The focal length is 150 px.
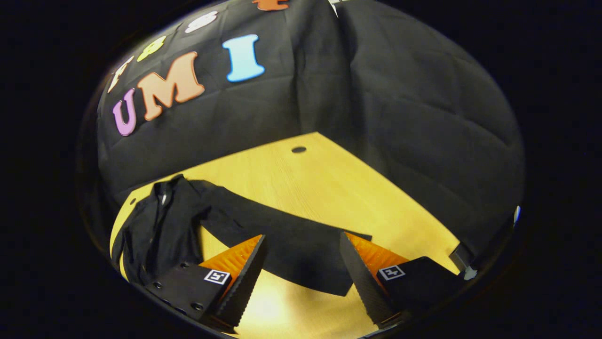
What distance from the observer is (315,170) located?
1.321 feet

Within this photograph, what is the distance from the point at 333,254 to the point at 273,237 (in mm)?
99

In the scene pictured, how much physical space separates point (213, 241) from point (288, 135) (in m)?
0.567

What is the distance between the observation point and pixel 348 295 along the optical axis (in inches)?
5.57

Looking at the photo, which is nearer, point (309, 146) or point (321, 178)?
point (321, 178)

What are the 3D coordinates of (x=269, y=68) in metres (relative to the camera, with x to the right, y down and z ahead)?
(-0.114, -0.538, 0.463)

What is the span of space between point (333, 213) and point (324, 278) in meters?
0.138

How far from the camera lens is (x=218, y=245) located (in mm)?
232

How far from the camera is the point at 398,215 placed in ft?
0.782

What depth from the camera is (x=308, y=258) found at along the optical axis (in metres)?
0.199

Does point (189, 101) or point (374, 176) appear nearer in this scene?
point (374, 176)

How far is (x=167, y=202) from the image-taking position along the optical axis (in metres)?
0.333

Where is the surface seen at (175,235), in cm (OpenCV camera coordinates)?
(-25.8, 12.3, 23.3)

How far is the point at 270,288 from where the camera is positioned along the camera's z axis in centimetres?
16.5

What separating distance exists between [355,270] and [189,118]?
771 mm

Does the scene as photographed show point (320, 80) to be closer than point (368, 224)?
No

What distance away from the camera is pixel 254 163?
0.490 metres

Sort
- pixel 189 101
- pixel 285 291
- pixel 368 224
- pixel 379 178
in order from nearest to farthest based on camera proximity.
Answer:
pixel 285 291 → pixel 368 224 → pixel 379 178 → pixel 189 101

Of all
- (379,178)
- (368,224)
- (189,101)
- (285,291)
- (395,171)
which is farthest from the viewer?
(395,171)

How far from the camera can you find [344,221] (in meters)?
0.254

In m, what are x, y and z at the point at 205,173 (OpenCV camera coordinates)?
(-0.328, -0.043, 0.487)

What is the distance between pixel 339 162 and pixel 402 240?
291mm

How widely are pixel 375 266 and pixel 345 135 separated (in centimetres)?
77.5
